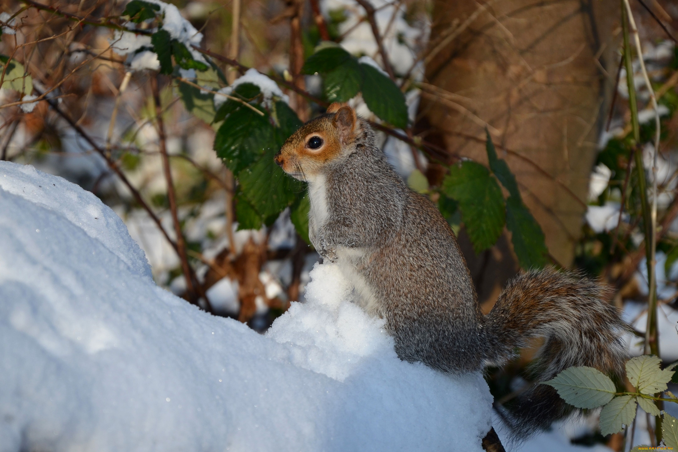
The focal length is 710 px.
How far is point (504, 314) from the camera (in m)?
0.482
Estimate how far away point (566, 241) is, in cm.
71.1
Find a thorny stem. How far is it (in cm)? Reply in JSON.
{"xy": [172, 193], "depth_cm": 70.5}
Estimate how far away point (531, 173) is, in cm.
67.9
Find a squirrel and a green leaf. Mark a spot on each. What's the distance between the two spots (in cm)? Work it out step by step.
Squirrel: pixel (440, 274), depth ≈ 46.5 cm
Green leaf: pixel (518, 216), depth ≈ 54.9 cm
Gap in the image plane ≈ 8.3 cm
Depth gap = 54.9 - 46.5 = 8.4 cm
Total distance = sqrt(gap in the image plane^2 + depth gap^2) = sqrt(8.3^2 + 8.4^2) = 11.8 cm
